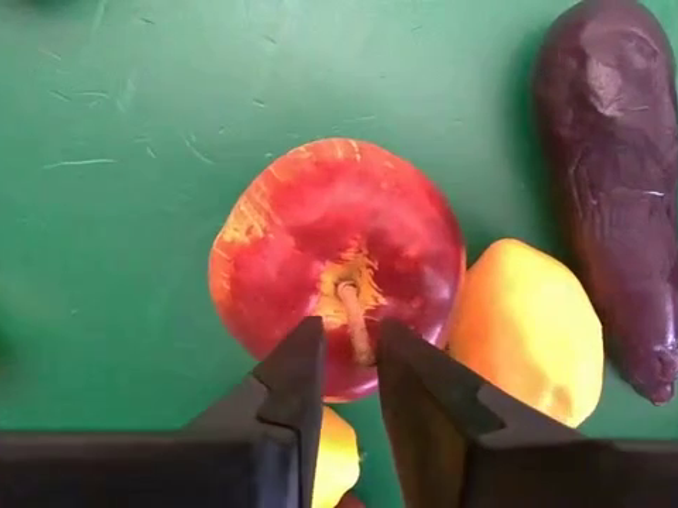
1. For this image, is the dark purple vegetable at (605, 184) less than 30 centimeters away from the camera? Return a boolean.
true
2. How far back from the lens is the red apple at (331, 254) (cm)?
11.0 centimeters
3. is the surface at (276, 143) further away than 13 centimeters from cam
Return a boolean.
true
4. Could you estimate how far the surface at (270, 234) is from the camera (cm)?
11.0 centimeters
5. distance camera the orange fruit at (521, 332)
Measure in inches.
6.0 inches
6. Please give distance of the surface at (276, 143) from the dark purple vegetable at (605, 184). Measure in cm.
11.7 centimeters
